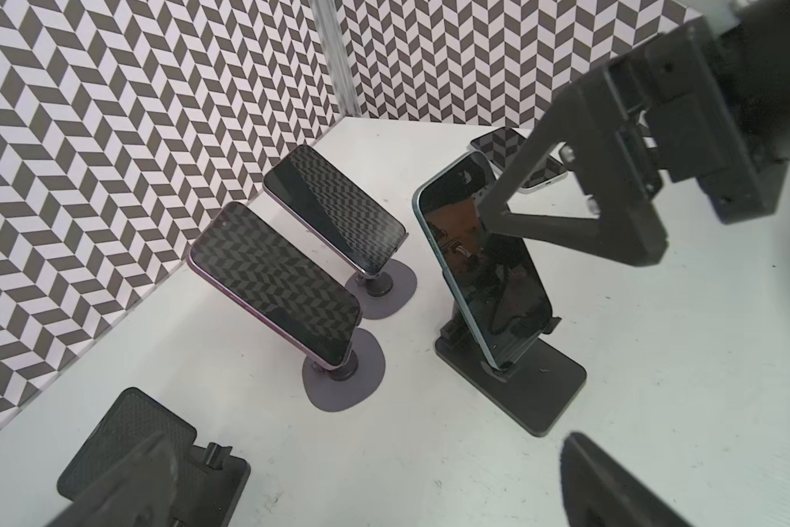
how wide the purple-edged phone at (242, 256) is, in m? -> around 0.066 metres
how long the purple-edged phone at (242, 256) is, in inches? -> around 5.8 inches
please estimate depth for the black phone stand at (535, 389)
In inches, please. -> around 12.6 inches
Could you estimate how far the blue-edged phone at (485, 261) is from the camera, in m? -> around 0.283 metres
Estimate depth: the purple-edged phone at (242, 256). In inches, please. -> around 12.0 inches
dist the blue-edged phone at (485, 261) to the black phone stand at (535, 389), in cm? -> around 11.9 centimetres
